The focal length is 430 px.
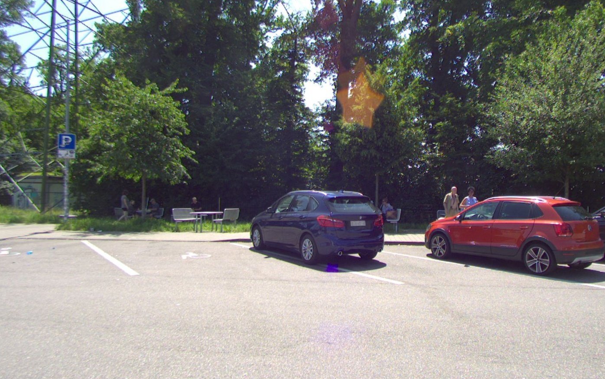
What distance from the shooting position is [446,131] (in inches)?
951

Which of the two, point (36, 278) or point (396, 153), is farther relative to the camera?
point (396, 153)

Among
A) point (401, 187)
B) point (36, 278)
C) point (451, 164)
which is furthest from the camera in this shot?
point (401, 187)

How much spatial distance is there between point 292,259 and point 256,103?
20.3 meters

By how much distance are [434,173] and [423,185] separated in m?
1.05

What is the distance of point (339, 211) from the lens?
897 cm

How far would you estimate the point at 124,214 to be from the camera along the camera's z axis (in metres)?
21.5

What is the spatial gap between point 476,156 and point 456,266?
16967mm

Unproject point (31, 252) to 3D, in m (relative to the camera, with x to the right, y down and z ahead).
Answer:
(-6.62, 1.50, 10.98)

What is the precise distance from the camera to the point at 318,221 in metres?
9.06

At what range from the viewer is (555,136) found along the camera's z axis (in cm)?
1539

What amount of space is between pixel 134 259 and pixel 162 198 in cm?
2148

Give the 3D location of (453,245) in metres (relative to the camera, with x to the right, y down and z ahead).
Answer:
(3.50, 1.25, 9.78)

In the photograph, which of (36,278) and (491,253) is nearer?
(36,278)

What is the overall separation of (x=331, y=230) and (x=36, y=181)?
38.1 metres

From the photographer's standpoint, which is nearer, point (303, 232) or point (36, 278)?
point (36, 278)

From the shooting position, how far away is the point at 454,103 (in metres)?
24.8

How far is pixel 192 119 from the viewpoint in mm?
27129

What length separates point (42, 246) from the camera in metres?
12.3

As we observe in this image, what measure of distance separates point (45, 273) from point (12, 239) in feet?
24.3

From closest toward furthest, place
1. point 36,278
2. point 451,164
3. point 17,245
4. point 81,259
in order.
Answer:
1. point 36,278
2. point 81,259
3. point 17,245
4. point 451,164

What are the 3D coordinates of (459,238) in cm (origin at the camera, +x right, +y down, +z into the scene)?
(359, 106, 966)

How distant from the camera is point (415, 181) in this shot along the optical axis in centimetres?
2484
